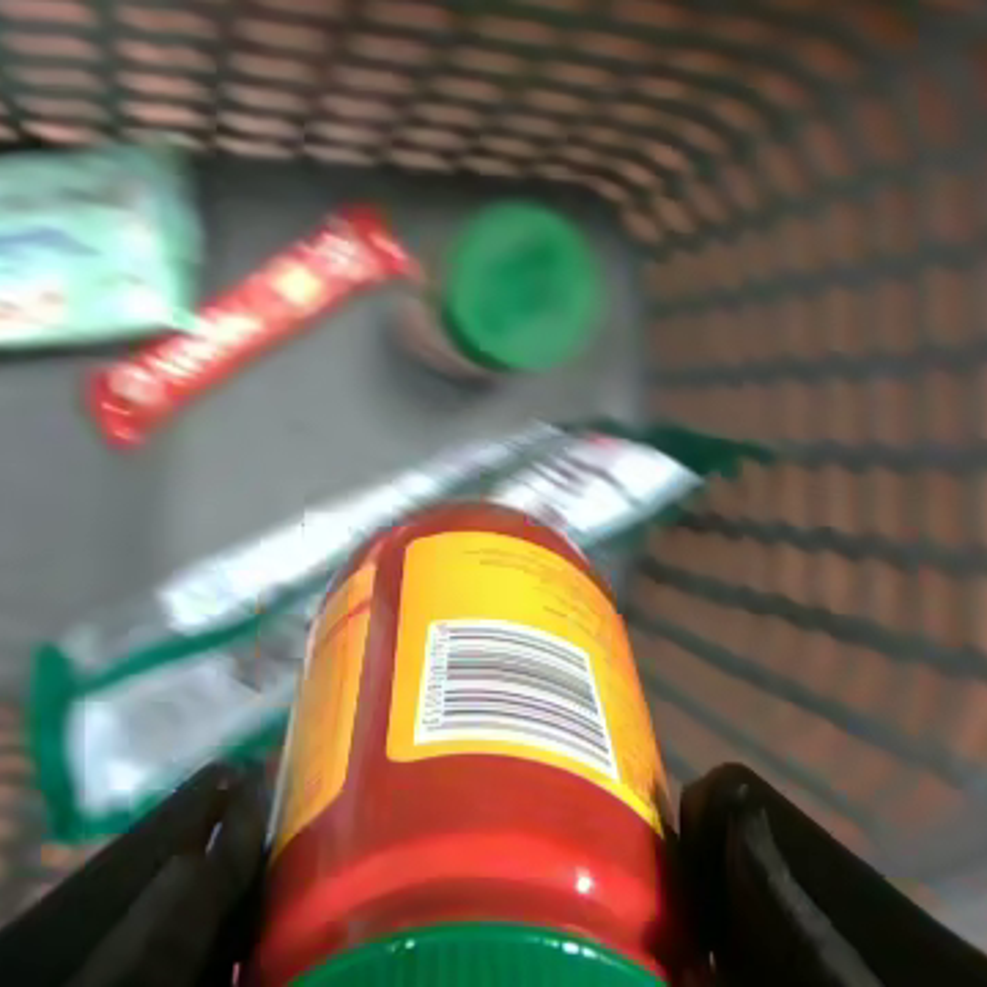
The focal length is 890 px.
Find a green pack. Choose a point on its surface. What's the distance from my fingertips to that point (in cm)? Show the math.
Where the fingertips would meet: at (473, 810), depth ~ 9.5 cm
Green pack: at (17, 250), depth ~ 33.6 cm
Ahead = object depth - fingertip depth = 33.6 - 9.5 = 24.1 cm
Right of the fingertips ~ -17.6 cm
Down from the fingertips ~ -12.7 cm
Straight-line distance = sqrt(ahead**2 + right**2 + down**2) = sqrt(24.1**2 + (-17.6)**2 + (-12.7)**2) = 32.4 cm
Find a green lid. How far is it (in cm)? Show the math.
Location: (522, 283)
Opposite edges: (522, 201), (522, 371)
Size in pixels = 371 - 201 = 170 px
Physical size ~ 6.6 cm
Distance = focal length * physical size / size in pixels = 890 * 6.6 / 170 = 34.6 cm
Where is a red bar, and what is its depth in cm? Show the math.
Location: (248, 327)
Opposite edges: (92, 411), (395, 235)
Size in pixels = sqrt((395 - 92)**2 + (411 - 235)**2) = 350 px
Physical size ~ 15.4 cm
Distance = focal length * physical size / size in pixels = 890 * 15.4 / 350 = 39.2 cm
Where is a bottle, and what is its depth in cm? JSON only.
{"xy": [459, 782], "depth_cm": 8.0}
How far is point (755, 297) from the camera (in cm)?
37.4
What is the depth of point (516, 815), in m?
0.078
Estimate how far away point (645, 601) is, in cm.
44.7
